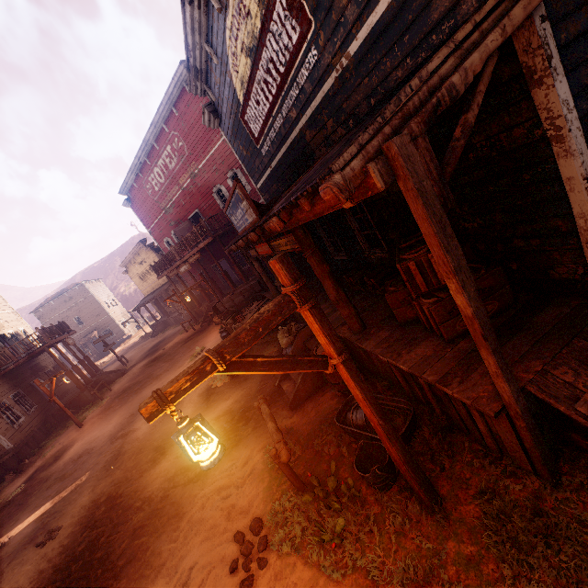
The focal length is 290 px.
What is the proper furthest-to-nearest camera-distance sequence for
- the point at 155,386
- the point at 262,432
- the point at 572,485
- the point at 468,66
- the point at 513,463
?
the point at 155,386, the point at 262,432, the point at 513,463, the point at 572,485, the point at 468,66

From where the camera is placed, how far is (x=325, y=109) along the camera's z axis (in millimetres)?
5402

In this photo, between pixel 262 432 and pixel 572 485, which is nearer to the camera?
pixel 572 485

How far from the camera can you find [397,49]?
3605 millimetres

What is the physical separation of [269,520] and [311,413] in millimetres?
2042

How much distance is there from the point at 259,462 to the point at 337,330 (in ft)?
9.89

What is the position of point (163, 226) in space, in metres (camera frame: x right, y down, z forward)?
(-11.35, -5.90, 25.67)

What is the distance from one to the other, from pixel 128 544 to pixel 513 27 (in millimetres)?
9192

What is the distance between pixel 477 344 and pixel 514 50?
2.71 metres

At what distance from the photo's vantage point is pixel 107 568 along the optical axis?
5.50 metres

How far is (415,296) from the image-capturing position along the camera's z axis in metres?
4.26

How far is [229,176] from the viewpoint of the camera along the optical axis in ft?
59.5

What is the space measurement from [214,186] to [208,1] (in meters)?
13.2

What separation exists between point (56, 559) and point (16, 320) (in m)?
25.7

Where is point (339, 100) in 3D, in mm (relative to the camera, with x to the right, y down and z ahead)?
(766, -3256, 4949)

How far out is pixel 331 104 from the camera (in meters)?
5.19

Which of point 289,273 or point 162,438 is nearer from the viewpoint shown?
point 289,273

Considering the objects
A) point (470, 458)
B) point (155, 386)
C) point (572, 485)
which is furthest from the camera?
point (155, 386)

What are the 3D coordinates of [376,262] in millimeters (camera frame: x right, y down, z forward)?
(2009, -774, 7184)

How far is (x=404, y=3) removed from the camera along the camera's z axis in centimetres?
324

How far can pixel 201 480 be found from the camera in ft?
20.3

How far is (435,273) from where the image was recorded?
4078 millimetres

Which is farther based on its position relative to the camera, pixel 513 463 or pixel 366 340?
pixel 366 340
